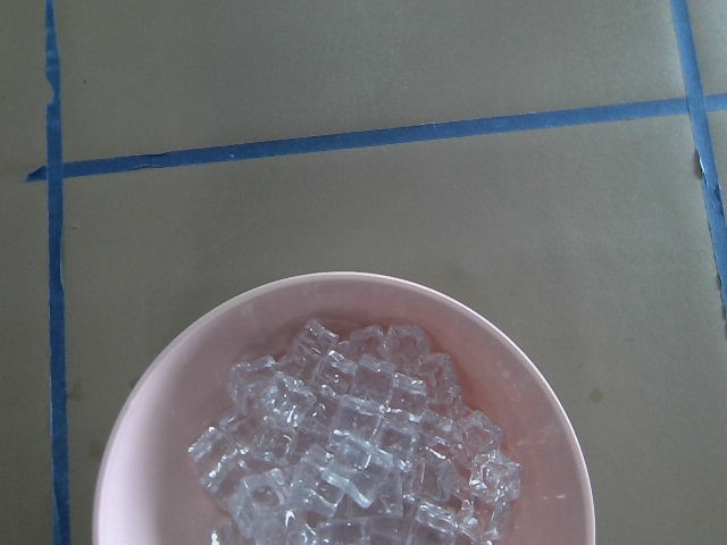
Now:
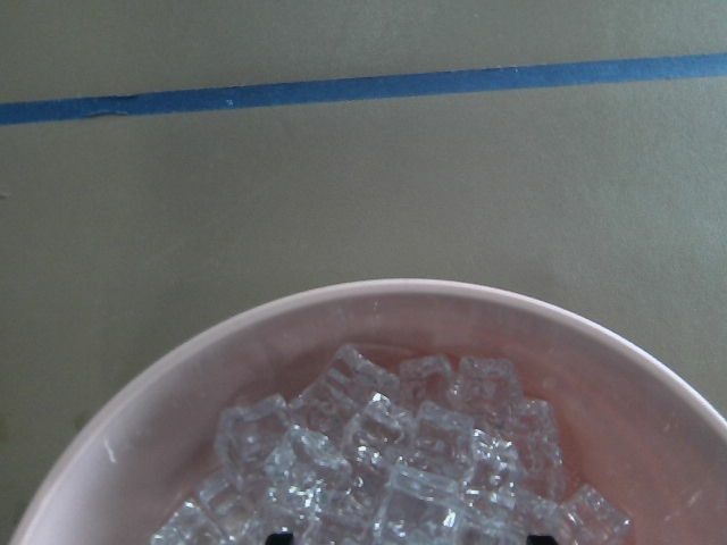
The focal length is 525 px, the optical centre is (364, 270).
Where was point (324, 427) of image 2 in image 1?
[299, 374]
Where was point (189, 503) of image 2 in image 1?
[211, 427]
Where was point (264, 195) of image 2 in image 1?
[258, 221]
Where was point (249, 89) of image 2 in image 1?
[245, 146]
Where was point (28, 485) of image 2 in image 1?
[98, 429]
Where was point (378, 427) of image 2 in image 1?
[334, 371]
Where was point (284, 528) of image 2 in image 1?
[273, 439]
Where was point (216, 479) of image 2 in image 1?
[230, 413]
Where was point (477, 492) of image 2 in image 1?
[398, 411]
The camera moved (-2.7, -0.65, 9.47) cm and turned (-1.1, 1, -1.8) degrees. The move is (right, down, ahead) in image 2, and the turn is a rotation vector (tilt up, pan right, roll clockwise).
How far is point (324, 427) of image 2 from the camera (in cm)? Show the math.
Same point in image 1: (299, 374)
Lens distortion: small
Without the rotation = (299, 374) rotated by (1.1, -1, 1.8) degrees = (287, 362)
Disparity in y = 362 - 427 = -65 px
Pixels from centre = 362 - 270 = 92 px
Depth = (focal length * move down - pixels from centre * move ahead) / disparity = (525 * (-0.65) - 92 * 9.47) / (-65) = (-341.25 - 871.24) / (-65) = -1212.49 / (-65) = 18.7 cm
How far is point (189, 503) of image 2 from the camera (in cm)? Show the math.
Same point in image 1: (211, 427)
Lens distortion: small
Without the rotation = (211, 427) rotated by (1.1, -1, 1.8) degrees = (197, 412)
Disparity in y = 412 - 503 = -91 px
Pixels from centre = 412 - 270 = 142 px
Depth = (focal length * move down - pixels from centre * move ahead) / disparity = (525 * (-0.65) - 142 * 9.47) / (-91) = (-341.25 - 1344.74) / (-91) = -1685.99 / (-91) = 18.5 cm
